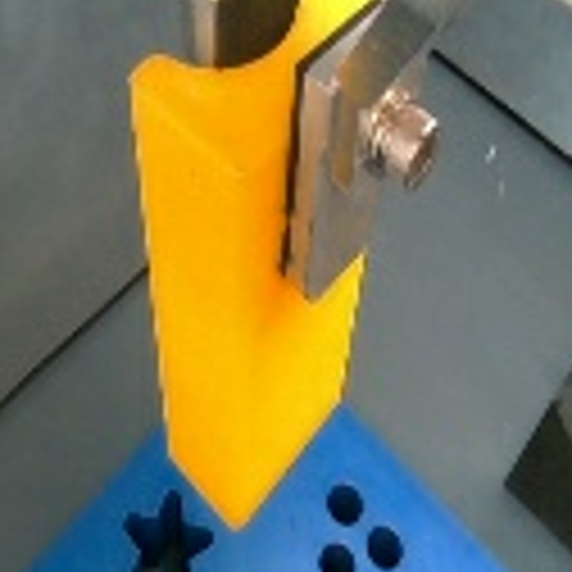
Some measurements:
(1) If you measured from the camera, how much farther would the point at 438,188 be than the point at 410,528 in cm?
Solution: 19.8 cm
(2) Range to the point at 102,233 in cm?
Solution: 46.4 cm
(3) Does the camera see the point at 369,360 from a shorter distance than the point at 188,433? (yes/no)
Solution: no
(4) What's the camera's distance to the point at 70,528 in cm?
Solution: 34.7 cm
